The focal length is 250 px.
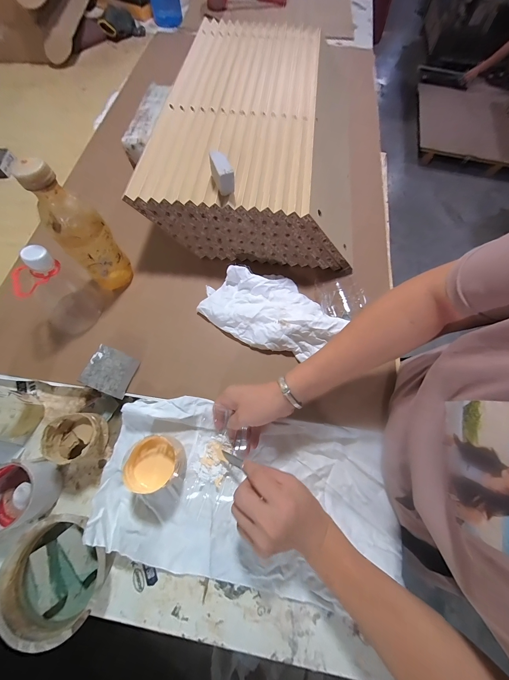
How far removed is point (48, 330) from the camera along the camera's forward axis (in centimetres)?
44.3

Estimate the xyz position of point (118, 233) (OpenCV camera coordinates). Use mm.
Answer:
(-339, -264, 617)

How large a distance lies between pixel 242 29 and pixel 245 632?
1210 millimetres

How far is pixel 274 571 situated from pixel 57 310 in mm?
508

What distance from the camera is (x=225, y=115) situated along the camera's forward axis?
1.612 feet

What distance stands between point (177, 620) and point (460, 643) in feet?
1.030

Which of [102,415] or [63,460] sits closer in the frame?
[63,460]

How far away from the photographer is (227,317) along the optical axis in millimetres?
423

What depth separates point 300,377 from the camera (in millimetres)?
320

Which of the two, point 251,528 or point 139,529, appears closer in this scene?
point 251,528

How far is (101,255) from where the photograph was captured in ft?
1.277

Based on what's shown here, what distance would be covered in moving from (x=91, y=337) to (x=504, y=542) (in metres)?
0.556

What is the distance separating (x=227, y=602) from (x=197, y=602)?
0.130 feet

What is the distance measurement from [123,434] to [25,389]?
0.639ft

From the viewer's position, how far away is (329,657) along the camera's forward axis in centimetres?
30.9

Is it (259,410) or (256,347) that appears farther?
(256,347)

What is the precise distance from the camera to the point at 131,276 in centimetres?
47.5

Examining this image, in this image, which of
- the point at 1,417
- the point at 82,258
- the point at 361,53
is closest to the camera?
the point at 1,417

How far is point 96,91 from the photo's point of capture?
2.421ft

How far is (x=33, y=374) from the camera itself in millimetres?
418

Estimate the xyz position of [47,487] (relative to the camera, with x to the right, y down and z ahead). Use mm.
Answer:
(-288, 204, 343)

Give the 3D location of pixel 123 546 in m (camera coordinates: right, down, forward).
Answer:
(-0.170, 0.267, 0.321)

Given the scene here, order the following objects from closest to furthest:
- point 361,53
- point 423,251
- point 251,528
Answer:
point 251,528
point 361,53
point 423,251
